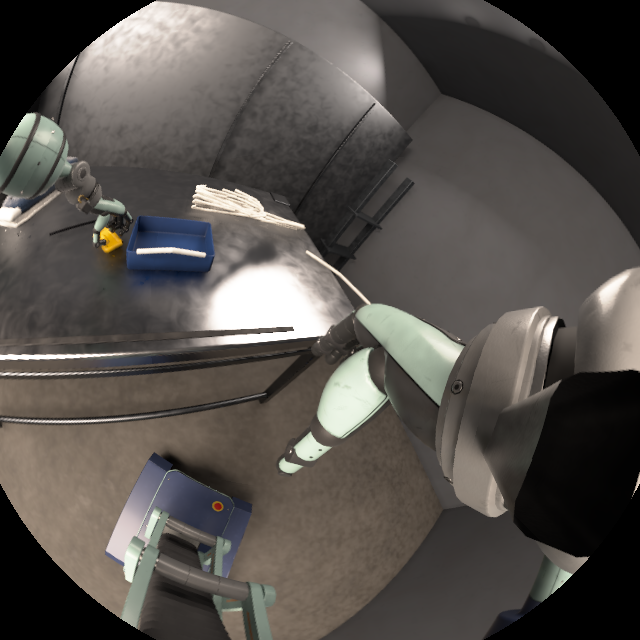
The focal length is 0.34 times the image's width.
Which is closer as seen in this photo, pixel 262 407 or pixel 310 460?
pixel 310 460

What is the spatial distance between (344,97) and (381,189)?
1.065 m

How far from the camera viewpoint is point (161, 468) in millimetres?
595

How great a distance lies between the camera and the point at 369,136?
119.8cm

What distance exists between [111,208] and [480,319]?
191.1 cm

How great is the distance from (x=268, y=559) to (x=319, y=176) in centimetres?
245.7

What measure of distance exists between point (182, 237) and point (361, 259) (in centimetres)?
180.3

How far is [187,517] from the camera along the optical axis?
1.582ft

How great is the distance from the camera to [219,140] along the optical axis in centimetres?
87.4

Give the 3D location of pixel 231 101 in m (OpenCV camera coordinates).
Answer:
(-0.492, -1.215, 0.686)

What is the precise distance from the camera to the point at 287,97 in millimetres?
784

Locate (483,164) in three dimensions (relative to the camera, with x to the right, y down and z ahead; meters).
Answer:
(1.310, -1.246, 1.057)

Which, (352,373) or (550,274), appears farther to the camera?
(550,274)

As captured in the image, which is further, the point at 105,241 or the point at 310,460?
the point at 105,241

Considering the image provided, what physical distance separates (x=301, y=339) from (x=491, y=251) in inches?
60.27

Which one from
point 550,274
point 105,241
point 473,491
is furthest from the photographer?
point 550,274

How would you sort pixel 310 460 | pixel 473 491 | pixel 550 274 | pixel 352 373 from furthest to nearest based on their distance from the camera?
pixel 550 274 → pixel 310 460 → pixel 352 373 → pixel 473 491

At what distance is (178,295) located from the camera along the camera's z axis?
40.2cm

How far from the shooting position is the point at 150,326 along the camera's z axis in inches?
12.84

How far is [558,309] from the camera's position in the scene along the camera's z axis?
0.804 metres

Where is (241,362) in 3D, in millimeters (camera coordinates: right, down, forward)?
(-182, 98, 472)

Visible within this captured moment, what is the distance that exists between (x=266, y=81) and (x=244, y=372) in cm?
178.9

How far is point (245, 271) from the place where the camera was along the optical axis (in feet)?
1.866
